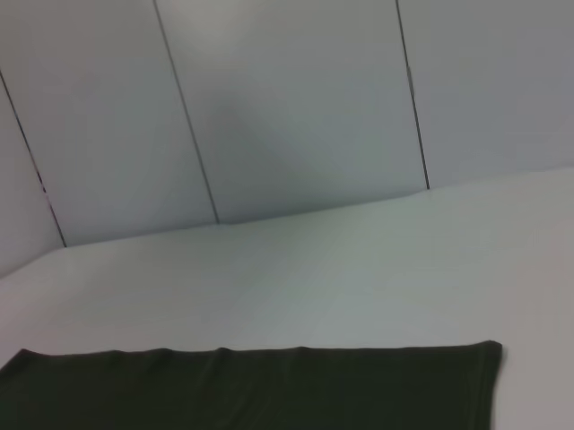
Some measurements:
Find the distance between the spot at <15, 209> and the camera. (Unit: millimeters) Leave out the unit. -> 1094
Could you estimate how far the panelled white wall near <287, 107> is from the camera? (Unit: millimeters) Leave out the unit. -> 915
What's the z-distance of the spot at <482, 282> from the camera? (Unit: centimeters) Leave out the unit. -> 55.4
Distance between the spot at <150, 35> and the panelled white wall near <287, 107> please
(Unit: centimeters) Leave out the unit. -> 27.4
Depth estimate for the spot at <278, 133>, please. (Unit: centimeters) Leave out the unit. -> 93.8
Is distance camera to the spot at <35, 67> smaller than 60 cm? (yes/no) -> No.
